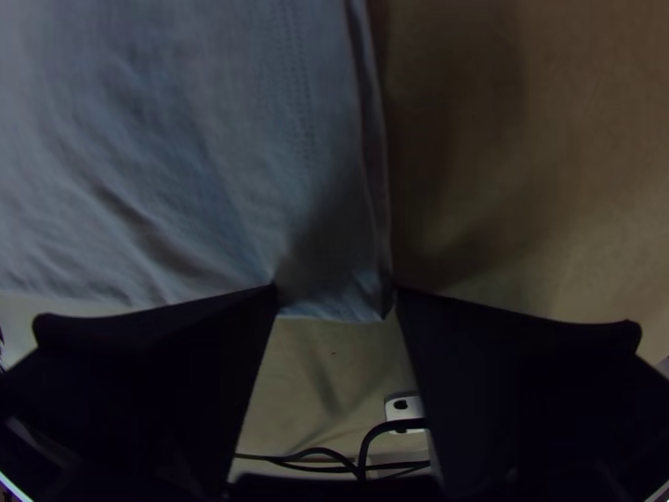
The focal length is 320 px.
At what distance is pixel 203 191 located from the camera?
0.094 metres

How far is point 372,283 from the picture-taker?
109mm

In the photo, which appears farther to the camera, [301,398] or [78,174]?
[301,398]

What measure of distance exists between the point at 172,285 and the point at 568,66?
16.1cm

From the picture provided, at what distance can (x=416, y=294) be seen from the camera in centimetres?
10.6

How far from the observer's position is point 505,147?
83 mm

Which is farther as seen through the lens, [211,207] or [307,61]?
[211,207]

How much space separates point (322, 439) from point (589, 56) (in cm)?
25.2

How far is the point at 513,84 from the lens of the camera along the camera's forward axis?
0.235ft

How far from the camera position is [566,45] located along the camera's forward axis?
61mm

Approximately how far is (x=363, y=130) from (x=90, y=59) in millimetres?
94

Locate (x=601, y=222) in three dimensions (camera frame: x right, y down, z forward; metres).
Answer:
(0.108, -0.007, 0.096)

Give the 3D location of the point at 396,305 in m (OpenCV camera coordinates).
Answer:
(0.023, 0.020, 0.117)

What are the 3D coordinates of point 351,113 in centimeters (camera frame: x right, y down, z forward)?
(0.5, -3.6, 7.8)

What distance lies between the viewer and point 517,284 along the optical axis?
0.113 m

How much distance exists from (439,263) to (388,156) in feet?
0.141

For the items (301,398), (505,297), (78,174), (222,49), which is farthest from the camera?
(301,398)

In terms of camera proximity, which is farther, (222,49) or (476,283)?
(476,283)

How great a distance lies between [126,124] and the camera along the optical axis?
8.1 cm

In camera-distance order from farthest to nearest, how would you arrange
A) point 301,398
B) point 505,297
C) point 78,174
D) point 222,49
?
point 301,398 > point 505,297 > point 78,174 > point 222,49

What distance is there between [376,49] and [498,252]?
79 millimetres

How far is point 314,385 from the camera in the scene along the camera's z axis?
15.3 centimetres

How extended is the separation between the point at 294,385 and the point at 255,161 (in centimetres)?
11.6
